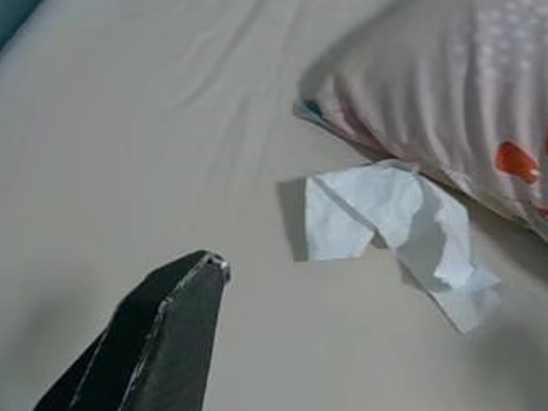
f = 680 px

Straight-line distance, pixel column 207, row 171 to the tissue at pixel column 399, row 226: 13 centimetres.
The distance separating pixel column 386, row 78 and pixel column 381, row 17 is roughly 12 centimetres.
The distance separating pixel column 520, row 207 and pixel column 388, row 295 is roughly 10 centimetres.
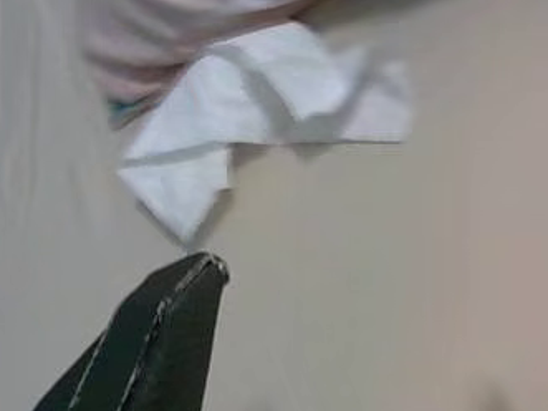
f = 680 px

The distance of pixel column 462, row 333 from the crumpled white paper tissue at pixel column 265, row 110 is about 13 centimetres.
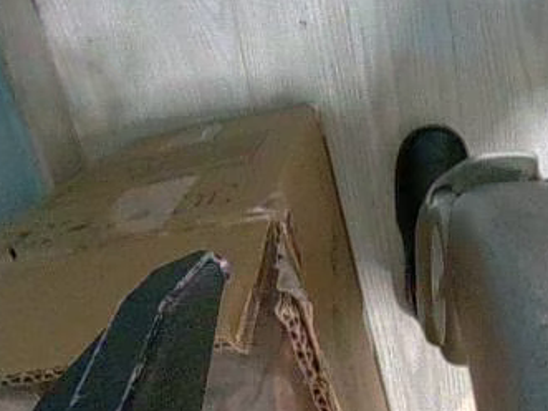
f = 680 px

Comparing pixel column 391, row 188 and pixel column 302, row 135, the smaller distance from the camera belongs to pixel column 302, row 135.
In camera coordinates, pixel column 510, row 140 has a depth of 61 centimetres.
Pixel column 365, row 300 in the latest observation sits 67 centimetres from the camera.
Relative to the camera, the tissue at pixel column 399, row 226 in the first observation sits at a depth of 41 centimetres.
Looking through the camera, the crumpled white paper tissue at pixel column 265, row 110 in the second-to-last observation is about 30 centimetres away.
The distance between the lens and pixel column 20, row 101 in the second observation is 46 centimetres.
